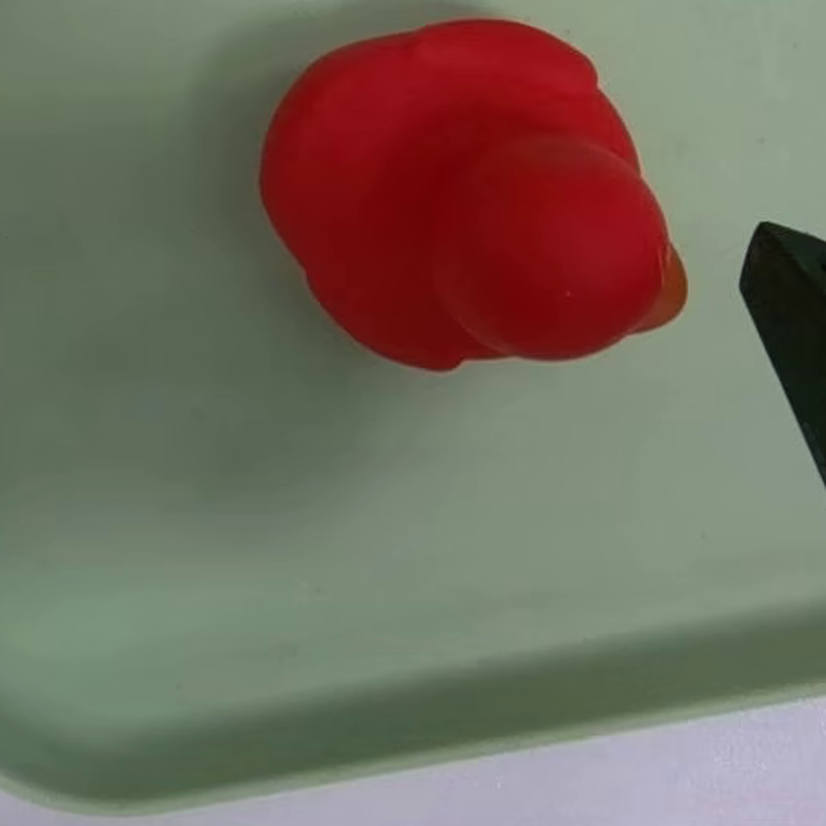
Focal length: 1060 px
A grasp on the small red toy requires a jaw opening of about 0.045 m.
